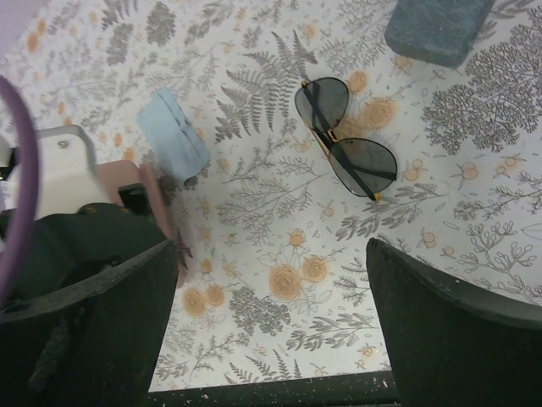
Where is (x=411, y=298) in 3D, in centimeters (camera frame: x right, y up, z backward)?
(4.2, -2.8, -10.2)

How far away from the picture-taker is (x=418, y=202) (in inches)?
12.09

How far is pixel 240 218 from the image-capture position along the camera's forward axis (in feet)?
1.33

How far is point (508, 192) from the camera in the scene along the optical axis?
27.3 cm

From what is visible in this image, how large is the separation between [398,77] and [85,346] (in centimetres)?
32.4

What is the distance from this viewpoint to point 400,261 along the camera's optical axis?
112 millimetres

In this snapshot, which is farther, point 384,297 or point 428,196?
point 428,196

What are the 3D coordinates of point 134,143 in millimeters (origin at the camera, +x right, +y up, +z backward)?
(-211, 95, -497)

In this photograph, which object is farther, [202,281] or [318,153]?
[202,281]

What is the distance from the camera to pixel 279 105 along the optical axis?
1.228 ft

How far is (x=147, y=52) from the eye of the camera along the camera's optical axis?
0.47 meters

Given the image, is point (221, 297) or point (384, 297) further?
point (221, 297)

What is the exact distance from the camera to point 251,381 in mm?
409

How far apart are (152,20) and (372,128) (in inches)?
14.12

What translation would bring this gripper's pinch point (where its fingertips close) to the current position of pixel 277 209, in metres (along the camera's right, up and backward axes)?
(0.005, 0.017, -0.232)

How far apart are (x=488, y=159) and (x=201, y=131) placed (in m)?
0.32

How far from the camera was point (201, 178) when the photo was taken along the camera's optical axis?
434mm

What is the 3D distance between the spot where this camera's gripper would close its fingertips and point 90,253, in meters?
0.08

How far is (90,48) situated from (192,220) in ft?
1.16

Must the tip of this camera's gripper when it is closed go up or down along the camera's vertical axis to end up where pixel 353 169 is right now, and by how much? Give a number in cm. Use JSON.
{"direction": "up", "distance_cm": 5.7}

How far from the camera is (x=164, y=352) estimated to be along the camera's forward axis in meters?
0.48

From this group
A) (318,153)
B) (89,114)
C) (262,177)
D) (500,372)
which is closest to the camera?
(500,372)

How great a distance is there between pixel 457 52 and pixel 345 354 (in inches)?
11.80

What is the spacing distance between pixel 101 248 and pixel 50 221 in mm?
26

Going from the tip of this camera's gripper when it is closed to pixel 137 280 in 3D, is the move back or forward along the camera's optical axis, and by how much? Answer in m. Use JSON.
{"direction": "back", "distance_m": 0.044}

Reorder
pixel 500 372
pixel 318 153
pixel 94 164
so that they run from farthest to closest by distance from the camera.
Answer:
1. pixel 318 153
2. pixel 94 164
3. pixel 500 372

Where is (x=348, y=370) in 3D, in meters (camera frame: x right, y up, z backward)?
(0.078, -0.171, -0.347)
